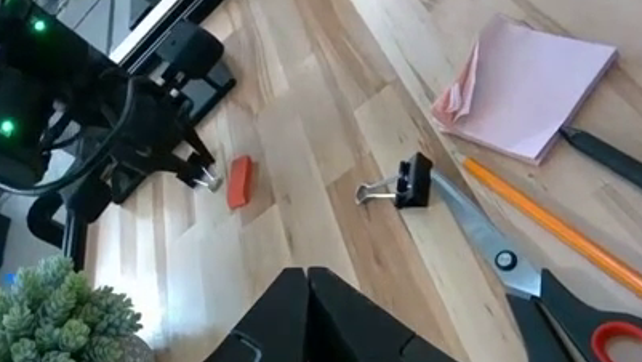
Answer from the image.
Say the depth of pixel x=588, y=257. Use centimeters. No need to be exact.
About 26 cm.

How far is pixel x=175, y=39 from where the picture was taken? Use centimeters. No need to be exact.
About 38 cm.

Depth reading at pixel x=184, y=249? Use centimeters. No need to be exact.
About 47 cm.

What's the distance to pixel x=412, y=201 from the camera position? Use centimeters. No need to be exact.
About 33 cm.

How far away from the viewer does pixel x=482, y=127 sit? Use centimeters. No need to be exact.
About 32 cm.

At what distance from the camera does pixel x=26, y=84 appear? Use centimeters. No need to be exact.
About 31 cm.

Pixel x=242, y=95 is how far from the camera? Use centimeters. No need to be exact.
About 53 cm.

